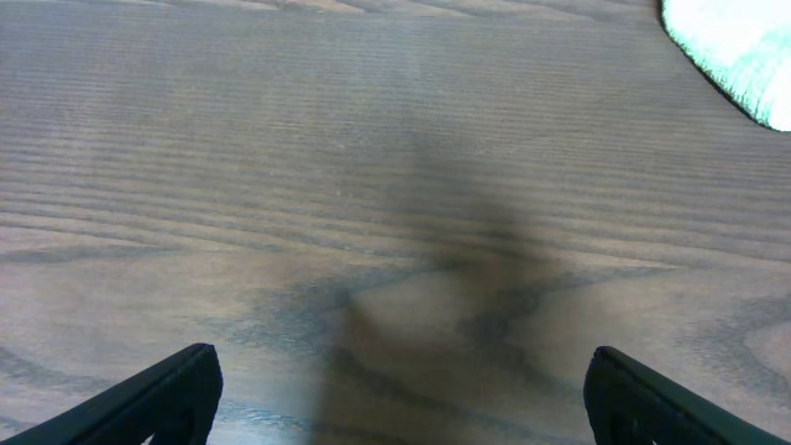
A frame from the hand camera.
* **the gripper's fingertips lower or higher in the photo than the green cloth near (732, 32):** lower
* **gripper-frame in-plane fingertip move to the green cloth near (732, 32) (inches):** 8.8 right; 2.7 up
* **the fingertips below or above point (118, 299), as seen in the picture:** below
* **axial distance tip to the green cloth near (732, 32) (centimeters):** 22.5
